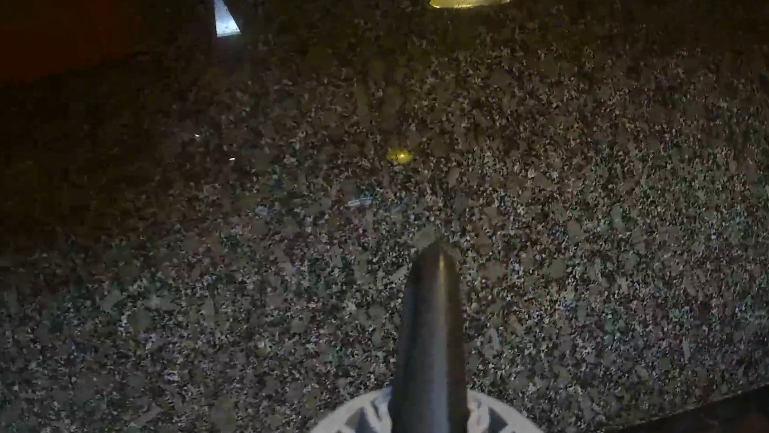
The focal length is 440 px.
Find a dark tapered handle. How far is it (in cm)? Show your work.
Location: (430, 394)
Edge pixels: (391, 421), (467, 417)
Size in pixels = sqrt((467 - 391)**2 + (421 - 417)**2) = 76 px
Actual size ~ 1.8 cm
Depth = focal length * actual size / size in pixels = 440 * 1.8 / 76 = 10.4 cm
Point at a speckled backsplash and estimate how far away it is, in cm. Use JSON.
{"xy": [184, 231], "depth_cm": 40.5}
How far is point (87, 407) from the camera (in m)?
0.401
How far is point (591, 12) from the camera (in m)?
0.445
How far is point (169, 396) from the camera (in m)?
0.413
